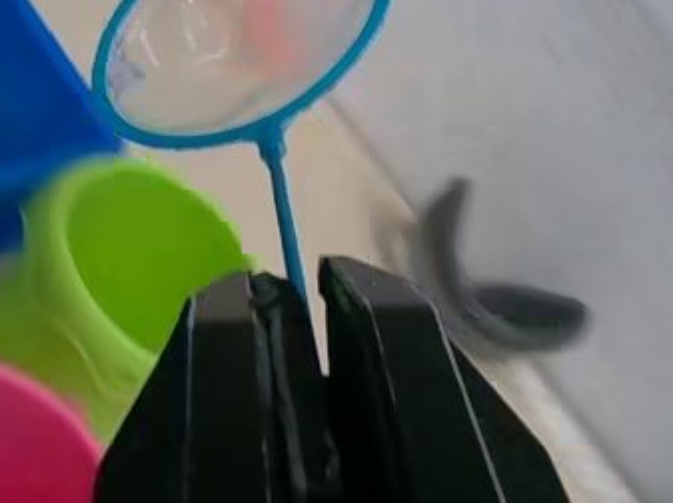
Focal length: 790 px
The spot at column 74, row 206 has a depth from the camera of 11 in.
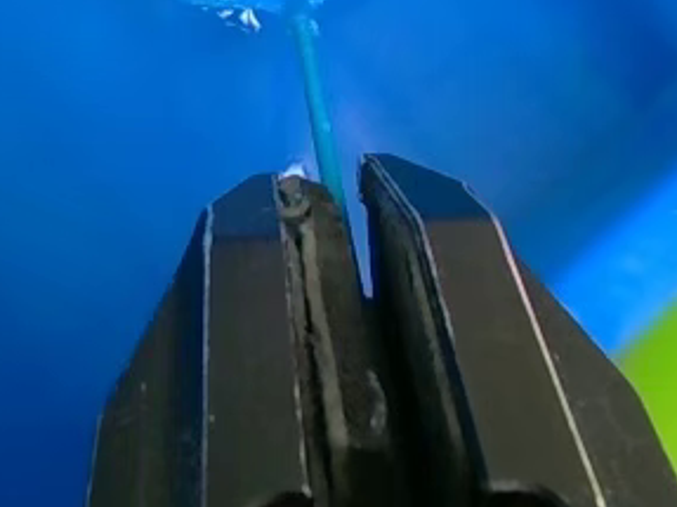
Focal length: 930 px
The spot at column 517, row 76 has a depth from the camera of 7 in.
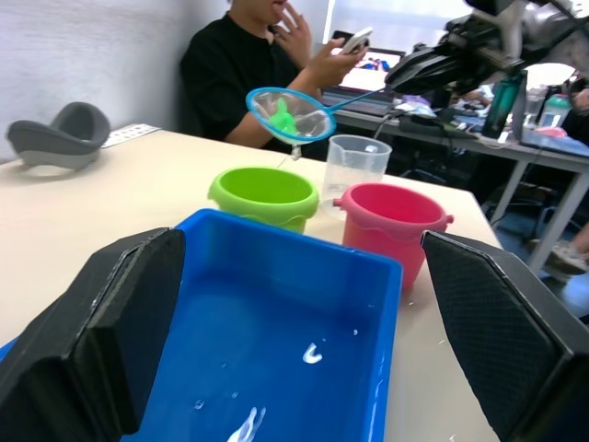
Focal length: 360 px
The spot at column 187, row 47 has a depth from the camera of 39 in.
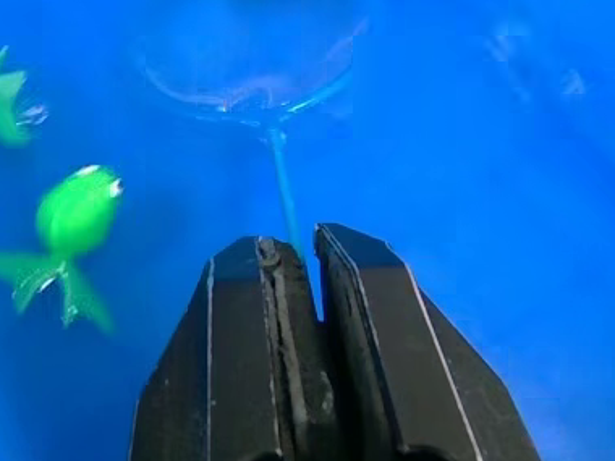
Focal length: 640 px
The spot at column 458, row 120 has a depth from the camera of 7 in.
